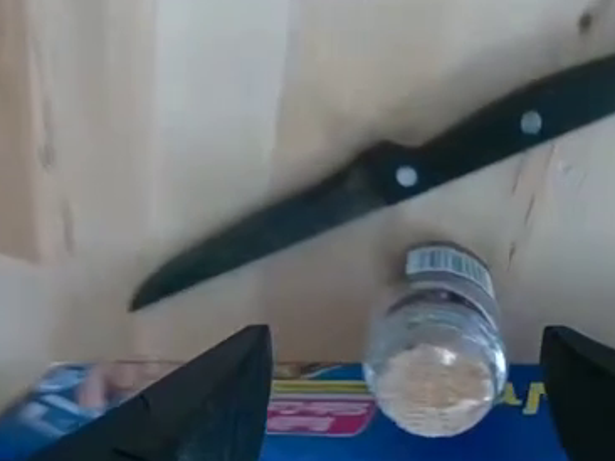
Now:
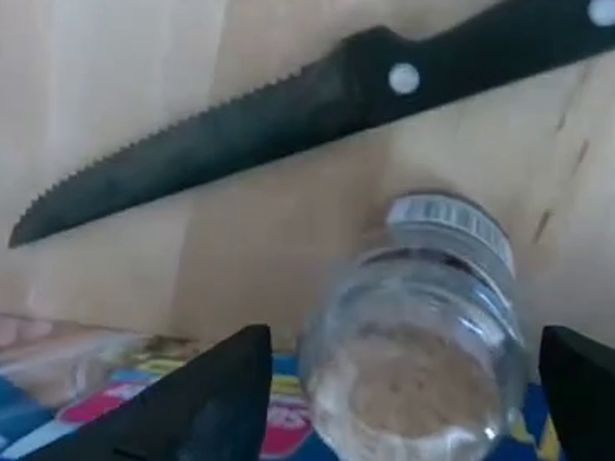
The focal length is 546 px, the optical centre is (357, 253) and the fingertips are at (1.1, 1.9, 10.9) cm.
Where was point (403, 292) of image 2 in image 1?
[424, 321]
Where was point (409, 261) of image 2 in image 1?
[425, 301]
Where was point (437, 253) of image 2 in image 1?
[442, 292]
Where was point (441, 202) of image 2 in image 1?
[440, 252]
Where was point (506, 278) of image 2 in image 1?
[487, 300]
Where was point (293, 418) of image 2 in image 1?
[356, 408]
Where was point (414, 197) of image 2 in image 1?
[421, 249]
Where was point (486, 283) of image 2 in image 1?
[475, 308]
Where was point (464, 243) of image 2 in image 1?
[459, 282]
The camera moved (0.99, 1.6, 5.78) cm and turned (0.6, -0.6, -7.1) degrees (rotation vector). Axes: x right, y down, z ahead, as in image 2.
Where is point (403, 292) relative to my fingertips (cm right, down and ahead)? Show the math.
In image 1: (424, 321)
Lens distortion: small
With the camera's turn undone = (424, 321) rotated by (-0.6, 0.6, 7.1) degrees = (421, 335)
Disparity in y = 335 - 292 = 43 px
Pixels from centre = 335 - 253 = 82 px
Depth = (focal length × move down - pixels from centre × move ahead) / disparity = (546 × 1.6 - 82 × 5.78) / 43 = (873.6 - 473.96) / 43 = 399.64 / 43 = 9.3 cm
Right of the camera = (x - centre x) × depth / focal length = (403 - 357) × 9.3 / 546 = 0.8 cm
Down from the camera = (y - centre y) × depth / focal length = (292 - 253) × 9.3 / 546 = 0.7 cm
From the fingertips = (right, down, depth) - fingertips = (0.8, 0.7, 9.3) - (1.1, 1.9, 10.9) = (-0.3, -1.2, -1.6) cm
Would closing now pinch that exact spot? maybe
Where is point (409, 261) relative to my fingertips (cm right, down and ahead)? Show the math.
In image 1: (425, 301)
Lens distortion: small
With the camera's turn undone = (425, 301) rotated by (-0.6, 0.6, 7.1) degrees = (424, 315)
Disparity in y = 315 - 261 = 54 px
Pixels from centre = 315 - 253 = 62 px
Depth = (focal length × move down - pixels from centre × move ahead) / disparity = (546 × 1.6 - 62 × 5.78) / 54 = (873.6 - 358.36) / 54 = 515.24 / 54 = 9.5 cm
Right of the camera = (x - centre x) × depth / focal length = (409 - 357) × 9.5 / 546 = 0.9 cm
Down from the camera = (y - centre y) × depth / focal length = (261 - 253) × 9.5 / 546 = 0.1 cm
From the fingertips = (right, down, depth) - fingertips = (0.9, 0.1, 9.5) - (1.1, 1.9, 10.9) = (-0.2, -1.8, -1.4) cm
Would closing now pinch that exact spot? no
